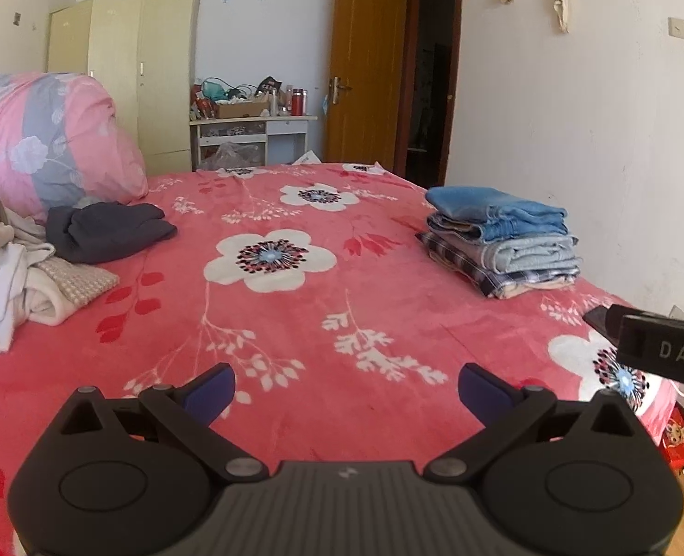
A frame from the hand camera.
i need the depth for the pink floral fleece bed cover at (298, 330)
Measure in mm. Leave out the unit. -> 441
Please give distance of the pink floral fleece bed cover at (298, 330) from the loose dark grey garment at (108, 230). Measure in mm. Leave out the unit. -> 501
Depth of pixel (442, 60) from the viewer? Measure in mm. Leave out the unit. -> 2546
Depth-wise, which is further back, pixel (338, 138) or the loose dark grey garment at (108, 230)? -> pixel (338, 138)
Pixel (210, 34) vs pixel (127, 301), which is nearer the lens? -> pixel (127, 301)
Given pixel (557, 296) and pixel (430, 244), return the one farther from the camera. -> pixel (430, 244)
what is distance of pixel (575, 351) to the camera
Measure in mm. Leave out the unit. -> 405
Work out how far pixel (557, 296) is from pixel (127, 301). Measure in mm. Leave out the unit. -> 744
